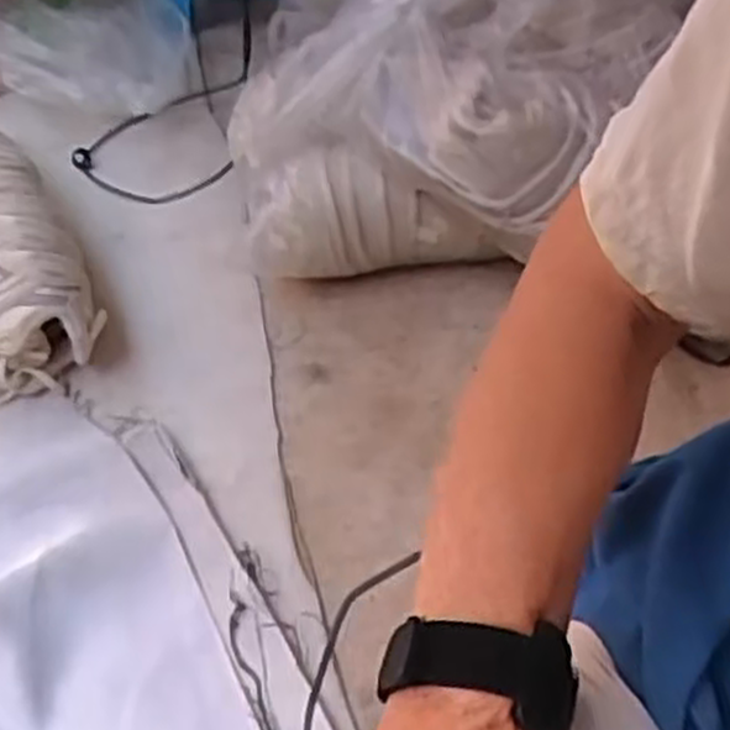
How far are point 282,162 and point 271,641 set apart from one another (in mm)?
507

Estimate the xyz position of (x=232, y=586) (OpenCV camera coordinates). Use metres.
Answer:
(-0.112, 0.186, 0.842)

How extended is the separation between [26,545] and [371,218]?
1.522 feet

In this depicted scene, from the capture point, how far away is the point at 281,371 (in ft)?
3.329

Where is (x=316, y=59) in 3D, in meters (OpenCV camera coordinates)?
(-0.049, -0.312, 0.991)

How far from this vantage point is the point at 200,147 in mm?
1293

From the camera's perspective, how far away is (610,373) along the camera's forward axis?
339mm

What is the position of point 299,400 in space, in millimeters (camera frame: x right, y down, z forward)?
(-66, 35, 992)

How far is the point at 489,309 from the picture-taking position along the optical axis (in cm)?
107.5

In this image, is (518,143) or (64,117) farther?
(64,117)

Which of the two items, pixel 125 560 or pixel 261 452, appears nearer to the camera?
pixel 125 560

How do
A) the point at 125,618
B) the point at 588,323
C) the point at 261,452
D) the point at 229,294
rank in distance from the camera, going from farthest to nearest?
the point at 229,294, the point at 261,452, the point at 125,618, the point at 588,323

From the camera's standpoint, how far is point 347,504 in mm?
917

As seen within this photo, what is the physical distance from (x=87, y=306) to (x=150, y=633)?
331 millimetres

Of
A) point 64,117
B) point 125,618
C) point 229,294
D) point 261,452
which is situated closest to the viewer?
point 125,618

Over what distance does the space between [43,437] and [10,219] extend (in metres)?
0.227

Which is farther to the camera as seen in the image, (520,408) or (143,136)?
(143,136)

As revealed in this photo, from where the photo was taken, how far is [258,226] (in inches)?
40.36

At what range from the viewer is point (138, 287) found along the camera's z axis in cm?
110.1

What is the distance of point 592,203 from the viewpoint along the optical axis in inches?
13.27

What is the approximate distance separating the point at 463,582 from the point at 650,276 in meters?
0.119

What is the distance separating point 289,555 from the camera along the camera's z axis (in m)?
0.871

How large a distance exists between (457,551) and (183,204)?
94.5 cm
